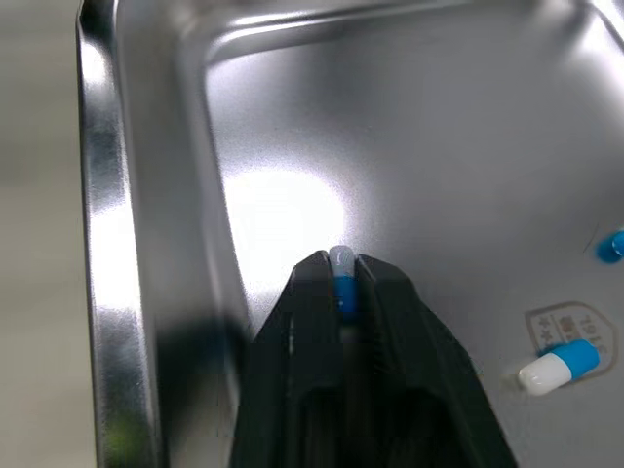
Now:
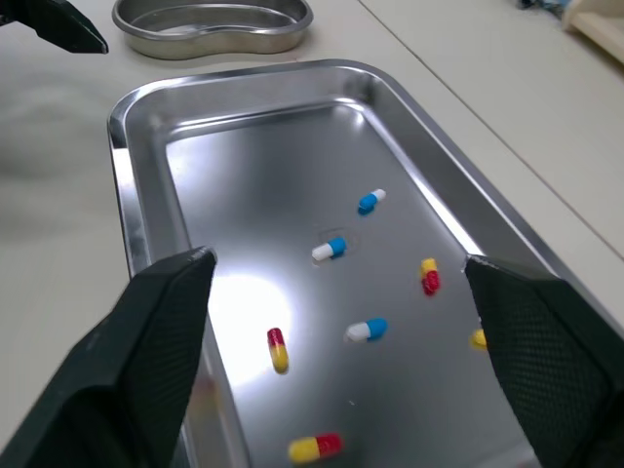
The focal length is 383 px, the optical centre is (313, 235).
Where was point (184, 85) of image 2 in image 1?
out of view
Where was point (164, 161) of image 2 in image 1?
[200, 105]
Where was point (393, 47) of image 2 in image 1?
out of view
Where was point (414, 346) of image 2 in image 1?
out of view
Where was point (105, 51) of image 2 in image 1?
out of view
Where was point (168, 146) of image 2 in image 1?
[210, 74]
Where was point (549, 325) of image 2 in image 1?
on the gripper
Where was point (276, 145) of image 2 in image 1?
[421, 80]
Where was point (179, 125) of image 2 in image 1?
[233, 25]
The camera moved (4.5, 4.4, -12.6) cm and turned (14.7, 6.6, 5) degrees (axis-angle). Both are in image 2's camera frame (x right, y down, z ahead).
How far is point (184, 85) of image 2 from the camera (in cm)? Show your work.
Match in image 1: out of view, so can't triangulate
Estimated depth ≈ 26.3 cm
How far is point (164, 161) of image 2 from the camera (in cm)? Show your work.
Match in image 1: (200, 105)
Lens distortion: small
Corrected for the turn = (200, 105) rotated by (-14.7, -6.6, -5) degrees = (150, 217)
Disparity in y = 217 − 161 = 56 px
Pixels from centre = 217 − 235 = -18 px
Depth = (focal length × move down − pixels from centre × move ahead) / disparity = (383 × 4.4 − (-18) × (-12.6)) / 56 = (1685.2 − 226.8) / 56 = 1458.4 / 56 = 26.0 cm
